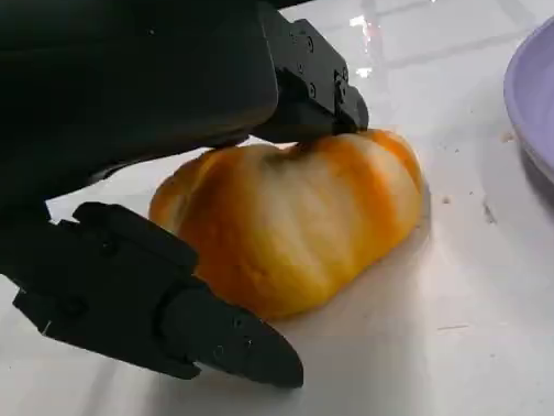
**Question:** How far from the camera would you say the spot at pixel (503, 207) is?
**Answer:** 157mm

**Question:** Give a pixel on the bread, and its distance along the optical axis in millimeters. Not visible? Then just say "n/a".
**Answer:** (290, 219), 133mm

